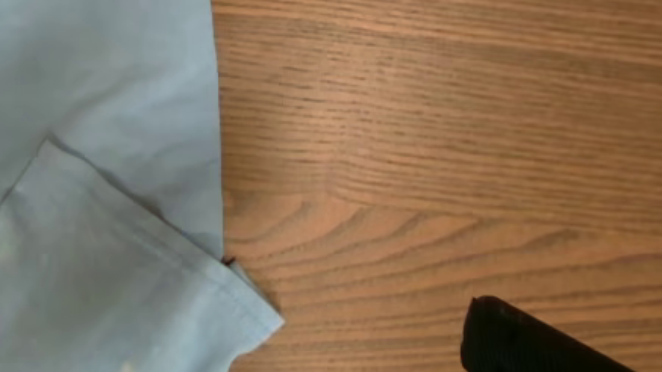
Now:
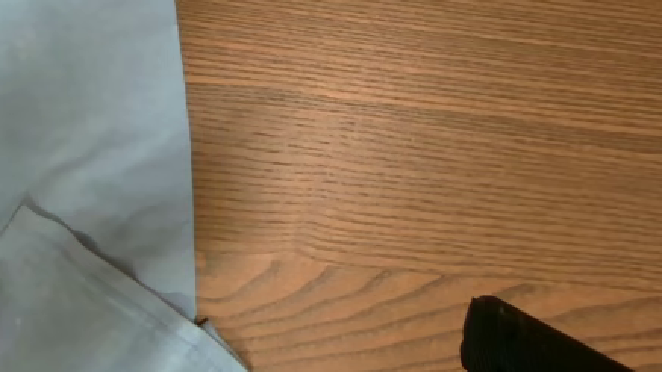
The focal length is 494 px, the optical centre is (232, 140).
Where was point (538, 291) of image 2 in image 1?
[582, 237]
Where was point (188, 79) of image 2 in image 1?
[216, 10]
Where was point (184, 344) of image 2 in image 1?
[211, 283]
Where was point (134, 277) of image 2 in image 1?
[160, 216]
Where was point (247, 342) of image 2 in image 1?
[275, 283]
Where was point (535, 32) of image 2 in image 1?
out of view
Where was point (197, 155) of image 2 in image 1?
[225, 90]
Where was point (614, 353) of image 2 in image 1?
[660, 302]
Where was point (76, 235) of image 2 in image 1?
[101, 172]
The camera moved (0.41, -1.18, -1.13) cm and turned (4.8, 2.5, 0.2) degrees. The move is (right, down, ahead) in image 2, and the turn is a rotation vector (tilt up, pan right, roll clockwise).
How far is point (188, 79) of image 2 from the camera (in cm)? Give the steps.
Match in image 1: (216, 10)
Lens distortion: small
With the camera's turn undone = (216, 10) rotated by (-4.8, -2.5, -0.2) degrees = (194, 53)
Shift in y = 53 - 79 = -26 px
Pixels from centre = 53 - 140 = -87 px
Depth = (focal length * move down - pixels from centre * move ahead) / shift = (494 * (-1.18) - (-87) * (-1.13)) / (-26) = (-582.92 - 98.31) / (-26) = -681.23 / (-26) = 26.2 cm
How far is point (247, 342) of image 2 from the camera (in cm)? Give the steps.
Match in image 1: (275, 283)
Lens distortion: small
With the camera's turn undone = (275, 283) rotated by (-4.8, -2.5, -0.2) degrees = (255, 328)
Shift in y = 328 - 342 = -14 px
Pixels from centre = 328 - 140 = 188 px
Depth = (focal length * move down - pixels from centre * move ahead) / shift = (494 * (-1.18) - 188 * (-1.13)) / (-14) = (-582.92 - (-212.44)) / (-14) = -370.48 / (-14) = 26.5 cm
